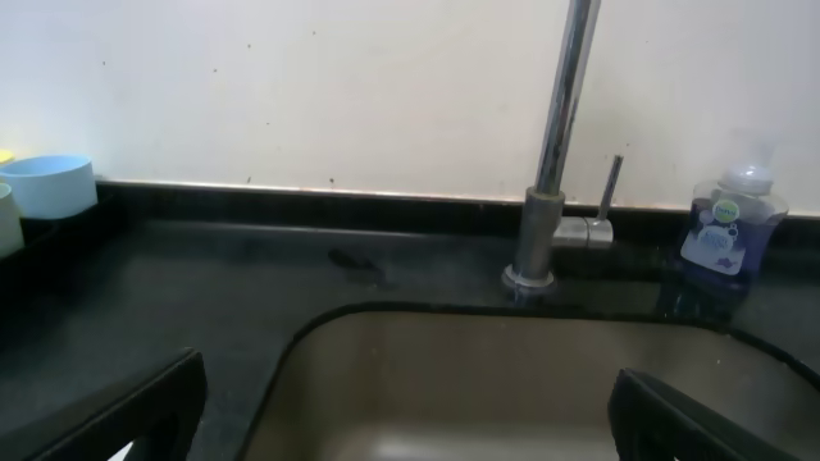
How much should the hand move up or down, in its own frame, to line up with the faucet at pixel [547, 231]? Down: 11 cm
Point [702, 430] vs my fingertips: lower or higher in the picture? Lower
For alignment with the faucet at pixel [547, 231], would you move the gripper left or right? Right
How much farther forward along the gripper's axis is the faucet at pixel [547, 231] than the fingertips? Roughly 29 cm
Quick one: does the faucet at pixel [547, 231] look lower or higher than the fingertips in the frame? Higher
